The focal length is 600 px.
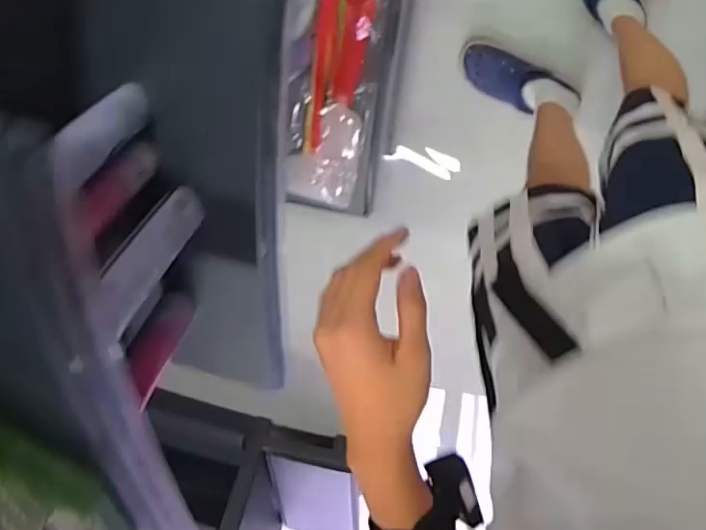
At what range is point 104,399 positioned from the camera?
437 millimetres

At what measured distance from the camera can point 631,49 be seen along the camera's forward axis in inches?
36.66

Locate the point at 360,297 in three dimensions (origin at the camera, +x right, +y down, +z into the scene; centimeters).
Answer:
(0.5, 2.2, 40.3)

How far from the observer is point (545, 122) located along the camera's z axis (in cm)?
113.7

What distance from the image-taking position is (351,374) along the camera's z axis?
41.0cm

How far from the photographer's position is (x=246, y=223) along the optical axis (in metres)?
0.78

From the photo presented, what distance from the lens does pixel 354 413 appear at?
42.4 cm

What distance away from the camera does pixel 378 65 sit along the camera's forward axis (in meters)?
1.19

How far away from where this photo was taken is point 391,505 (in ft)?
1.37

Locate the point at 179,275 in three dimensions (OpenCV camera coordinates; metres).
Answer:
(-0.276, 0.022, 0.908)

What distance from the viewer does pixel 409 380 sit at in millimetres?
408
